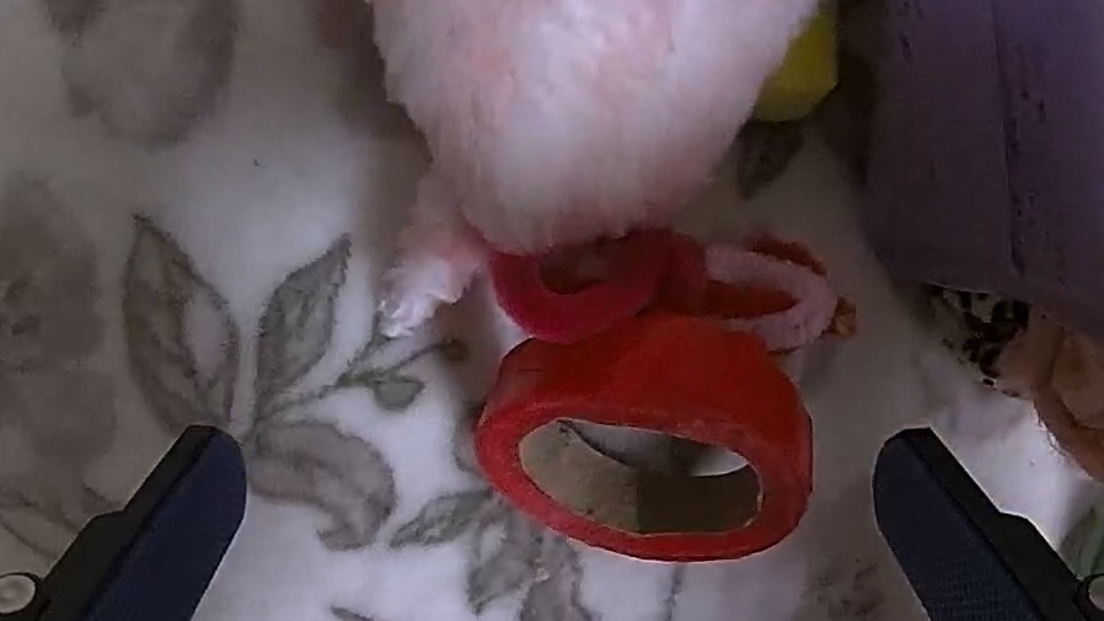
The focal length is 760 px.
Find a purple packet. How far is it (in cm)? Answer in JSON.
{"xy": [997, 132], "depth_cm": 10.9}
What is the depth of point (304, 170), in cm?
14.9
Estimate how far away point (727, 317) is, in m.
0.120
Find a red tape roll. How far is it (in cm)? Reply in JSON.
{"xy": [703, 381], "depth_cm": 11.2}
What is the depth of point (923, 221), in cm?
13.6
